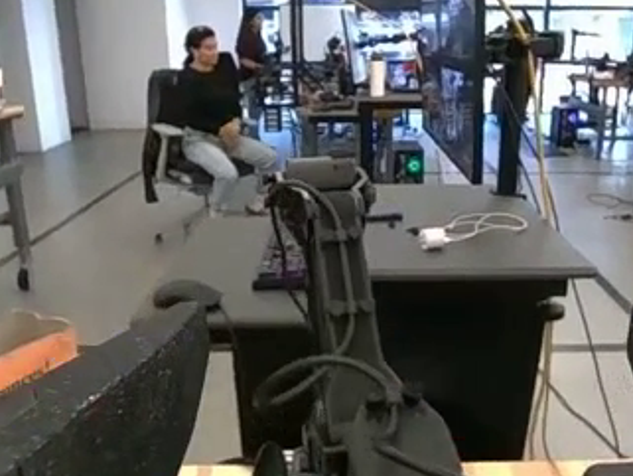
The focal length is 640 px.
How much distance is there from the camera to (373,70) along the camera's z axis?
11.662 feet

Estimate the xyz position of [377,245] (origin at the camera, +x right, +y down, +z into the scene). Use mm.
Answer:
(113, 14, 1153)

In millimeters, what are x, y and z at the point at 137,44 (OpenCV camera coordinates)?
(-1744, -1901, 6338)

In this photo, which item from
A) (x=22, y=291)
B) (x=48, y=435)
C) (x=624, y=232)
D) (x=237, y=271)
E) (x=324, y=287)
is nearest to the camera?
(x=48, y=435)

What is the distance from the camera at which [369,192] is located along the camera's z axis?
1.875 feet

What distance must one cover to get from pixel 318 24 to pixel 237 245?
476.1cm

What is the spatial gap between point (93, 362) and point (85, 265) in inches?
154.88

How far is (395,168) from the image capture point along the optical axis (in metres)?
3.885

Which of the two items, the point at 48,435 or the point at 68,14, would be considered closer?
the point at 48,435

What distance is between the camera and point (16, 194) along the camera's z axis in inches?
138.41

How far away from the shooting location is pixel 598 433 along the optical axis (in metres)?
2.184

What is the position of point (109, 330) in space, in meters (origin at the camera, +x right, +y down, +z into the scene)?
(-0.944, 0.424, 3.036)

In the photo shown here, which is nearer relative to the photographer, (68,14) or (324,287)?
(324,287)

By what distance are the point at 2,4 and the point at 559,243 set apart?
5.963 metres

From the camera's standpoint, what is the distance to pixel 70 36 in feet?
20.990

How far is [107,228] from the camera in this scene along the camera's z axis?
4.487 metres

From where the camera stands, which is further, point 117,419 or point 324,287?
point 324,287

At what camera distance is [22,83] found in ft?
19.566

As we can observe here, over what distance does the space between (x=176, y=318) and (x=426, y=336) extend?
1505 mm

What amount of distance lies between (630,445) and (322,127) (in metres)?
2.655

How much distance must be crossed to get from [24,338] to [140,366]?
18.08 inches

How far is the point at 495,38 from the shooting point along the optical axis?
3.929 feet

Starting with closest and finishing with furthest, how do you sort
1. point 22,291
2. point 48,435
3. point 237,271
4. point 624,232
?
point 48,435
point 237,271
point 22,291
point 624,232
